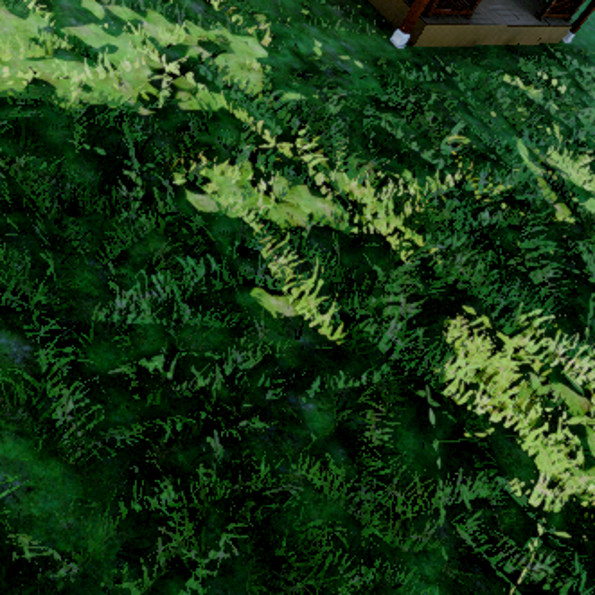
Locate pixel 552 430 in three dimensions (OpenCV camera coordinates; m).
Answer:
(2.36, 1.25, 5.33)

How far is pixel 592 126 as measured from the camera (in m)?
10.4

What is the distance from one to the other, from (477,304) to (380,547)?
3048 millimetres

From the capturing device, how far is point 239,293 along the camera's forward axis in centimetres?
491

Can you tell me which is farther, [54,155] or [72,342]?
[54,155]

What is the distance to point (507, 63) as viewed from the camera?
35.2 feet

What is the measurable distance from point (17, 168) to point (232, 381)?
2441 millimetres

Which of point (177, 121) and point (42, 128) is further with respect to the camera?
point (177, 121)

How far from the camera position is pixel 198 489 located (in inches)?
143

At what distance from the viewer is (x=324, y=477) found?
13.7 ft

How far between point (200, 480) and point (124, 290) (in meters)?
1.66

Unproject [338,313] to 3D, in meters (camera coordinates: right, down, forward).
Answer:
(0.36, 0.16, 5.12)

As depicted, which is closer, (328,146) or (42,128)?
(42,128)

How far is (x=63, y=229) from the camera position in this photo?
456cm

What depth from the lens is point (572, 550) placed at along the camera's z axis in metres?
4.70

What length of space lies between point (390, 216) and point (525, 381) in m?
2.20

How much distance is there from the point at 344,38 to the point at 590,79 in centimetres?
618

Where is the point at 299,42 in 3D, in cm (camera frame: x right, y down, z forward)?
(1, -338, 802)

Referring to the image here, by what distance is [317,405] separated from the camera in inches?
178

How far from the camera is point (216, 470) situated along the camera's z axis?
3858 millimetres

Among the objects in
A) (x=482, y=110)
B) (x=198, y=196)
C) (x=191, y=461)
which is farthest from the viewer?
(x=482, y=110)

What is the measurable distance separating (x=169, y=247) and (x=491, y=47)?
28.3 feet

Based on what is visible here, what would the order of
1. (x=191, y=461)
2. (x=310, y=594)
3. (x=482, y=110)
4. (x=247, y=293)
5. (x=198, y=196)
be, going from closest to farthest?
(x=310, y=594) < (x=191, y=461) < (x=247, y=293) < (x=198, y=196) < (x=482, y=110)
